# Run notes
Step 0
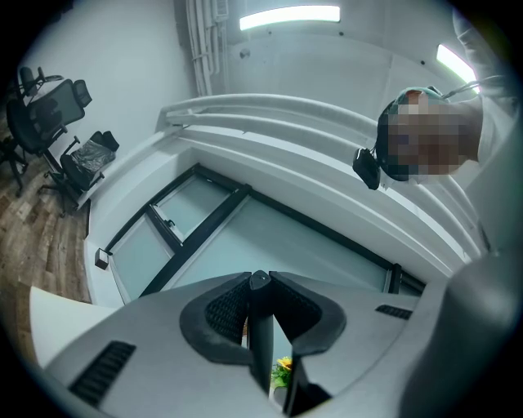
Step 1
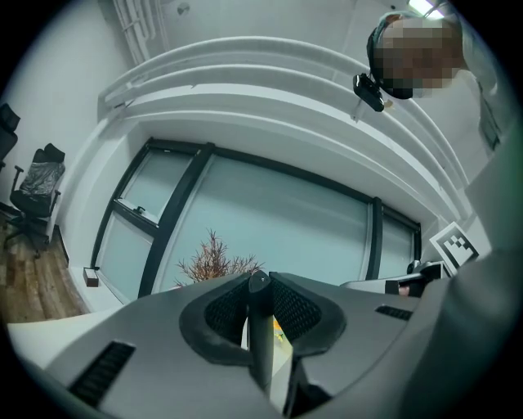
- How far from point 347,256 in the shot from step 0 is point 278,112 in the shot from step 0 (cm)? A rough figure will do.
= 167
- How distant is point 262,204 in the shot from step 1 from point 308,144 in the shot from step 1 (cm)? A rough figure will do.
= 54
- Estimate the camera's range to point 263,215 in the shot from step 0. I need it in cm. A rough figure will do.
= 116
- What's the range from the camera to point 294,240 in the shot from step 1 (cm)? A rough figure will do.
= 87
